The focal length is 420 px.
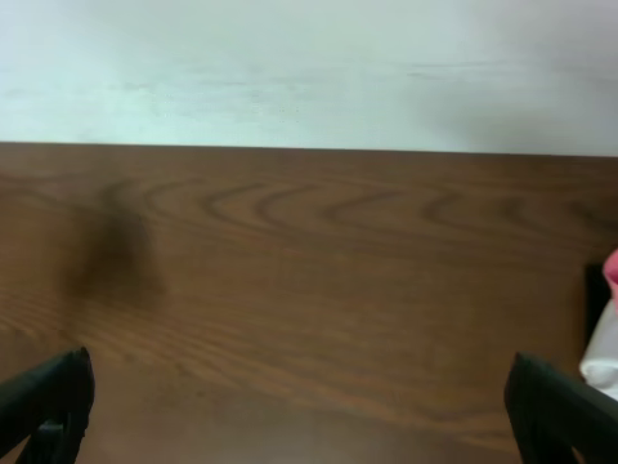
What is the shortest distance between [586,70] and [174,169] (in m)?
0.575

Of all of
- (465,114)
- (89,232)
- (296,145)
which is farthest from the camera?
(89,232)

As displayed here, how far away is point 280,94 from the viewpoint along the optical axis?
54.0 cm

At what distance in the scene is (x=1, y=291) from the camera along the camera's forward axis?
2.228 ft

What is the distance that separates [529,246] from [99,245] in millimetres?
622

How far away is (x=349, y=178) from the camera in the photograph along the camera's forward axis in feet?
1.960

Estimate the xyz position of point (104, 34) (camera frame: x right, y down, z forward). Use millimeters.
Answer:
(-252, -244, 504)

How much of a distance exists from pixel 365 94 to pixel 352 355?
312 mm

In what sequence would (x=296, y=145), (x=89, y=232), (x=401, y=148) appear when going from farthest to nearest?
(x=89, y=232) → (x=296, y=145) → (x=401, y=148)

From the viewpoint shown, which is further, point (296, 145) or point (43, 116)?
point (43, 116)

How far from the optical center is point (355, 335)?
502 millimetres

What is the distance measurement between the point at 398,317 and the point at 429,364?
0.202 ft

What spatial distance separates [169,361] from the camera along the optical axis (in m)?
0.549

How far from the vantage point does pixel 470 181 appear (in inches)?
21.57

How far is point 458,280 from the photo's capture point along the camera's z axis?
1.637ft

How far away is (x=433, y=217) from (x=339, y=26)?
0.844 feet

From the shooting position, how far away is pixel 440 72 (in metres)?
0.452

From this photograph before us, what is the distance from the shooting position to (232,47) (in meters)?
0.482

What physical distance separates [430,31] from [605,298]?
33.2cm

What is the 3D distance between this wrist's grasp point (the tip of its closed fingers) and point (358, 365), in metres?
0.414

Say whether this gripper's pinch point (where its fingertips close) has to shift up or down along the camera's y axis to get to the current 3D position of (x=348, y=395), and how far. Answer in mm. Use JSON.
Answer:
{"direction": "down", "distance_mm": 151}

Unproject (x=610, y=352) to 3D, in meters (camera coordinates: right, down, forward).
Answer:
(0.240, 0.096, 0.335)

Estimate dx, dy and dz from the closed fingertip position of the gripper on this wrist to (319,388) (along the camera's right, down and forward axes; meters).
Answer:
(0.015, 0.148, 0.392)

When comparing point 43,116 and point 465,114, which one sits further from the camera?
point 43,116

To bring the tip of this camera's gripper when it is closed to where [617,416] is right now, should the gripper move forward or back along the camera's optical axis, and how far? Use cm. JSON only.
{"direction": "back", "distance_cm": 2.8}

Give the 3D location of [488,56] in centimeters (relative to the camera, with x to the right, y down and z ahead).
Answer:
(18.0, -17.6, 41.9)
